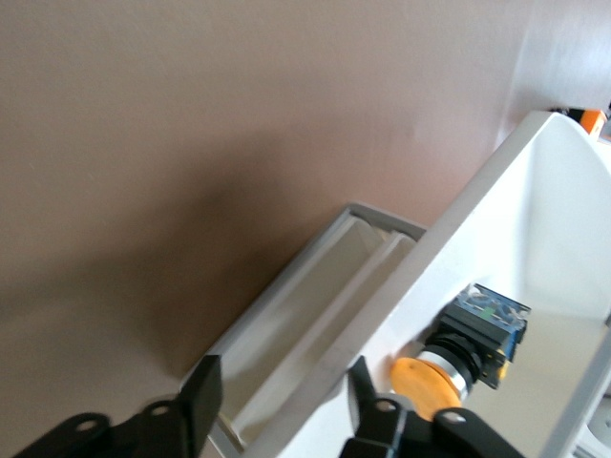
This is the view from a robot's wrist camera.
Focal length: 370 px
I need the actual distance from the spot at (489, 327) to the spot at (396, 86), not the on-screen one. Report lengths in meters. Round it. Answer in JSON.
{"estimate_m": 0.33}
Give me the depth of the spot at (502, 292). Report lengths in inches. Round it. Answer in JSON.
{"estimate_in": 11}
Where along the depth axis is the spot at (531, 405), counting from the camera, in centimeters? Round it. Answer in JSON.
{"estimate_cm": 31}
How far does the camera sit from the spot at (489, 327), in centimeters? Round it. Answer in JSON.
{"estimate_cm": 20}
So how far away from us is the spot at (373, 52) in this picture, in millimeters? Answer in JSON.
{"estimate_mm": 395}
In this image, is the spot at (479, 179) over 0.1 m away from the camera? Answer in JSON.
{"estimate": true}
